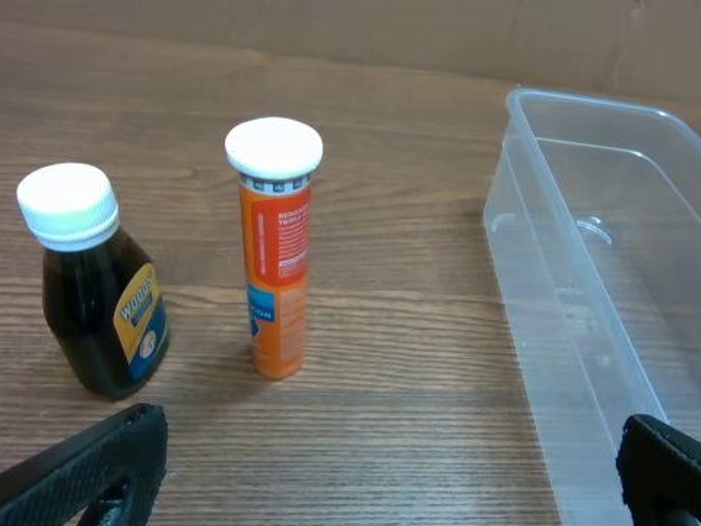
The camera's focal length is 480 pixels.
**Depth estimate for the spot at column 165, row 306, please. Report lengths in centimeters. Return JSON.**
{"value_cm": 28.6}

**Depth-wise, how much farther is the spot at column 581, row 85 than the spot at column 498, row 440 in centimeters? Return JSON.**
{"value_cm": 35.3}

**At what distance from the camera does the spot at column 611, row 439 appear in centimeters? Return JSON.**
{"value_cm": 17.6}

